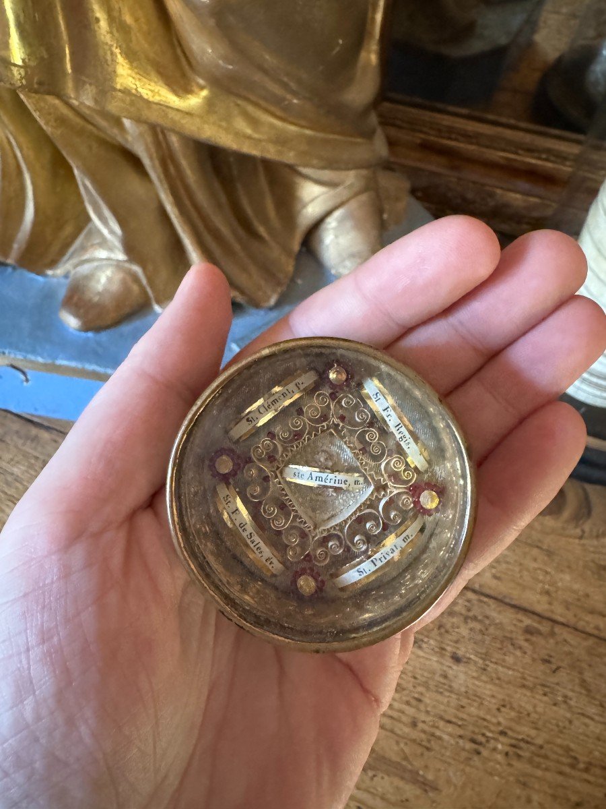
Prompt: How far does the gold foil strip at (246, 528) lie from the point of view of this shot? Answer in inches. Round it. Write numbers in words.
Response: Nine inches

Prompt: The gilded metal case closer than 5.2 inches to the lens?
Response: No

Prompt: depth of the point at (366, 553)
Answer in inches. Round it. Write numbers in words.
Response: Nine inches

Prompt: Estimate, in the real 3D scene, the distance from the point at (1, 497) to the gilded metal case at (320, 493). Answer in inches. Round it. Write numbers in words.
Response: Five inches

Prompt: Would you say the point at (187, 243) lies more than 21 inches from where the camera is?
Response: No

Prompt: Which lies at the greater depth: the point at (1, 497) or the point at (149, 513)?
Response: The point at (1, 497)

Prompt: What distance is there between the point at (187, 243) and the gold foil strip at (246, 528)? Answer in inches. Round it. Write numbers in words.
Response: Three inches

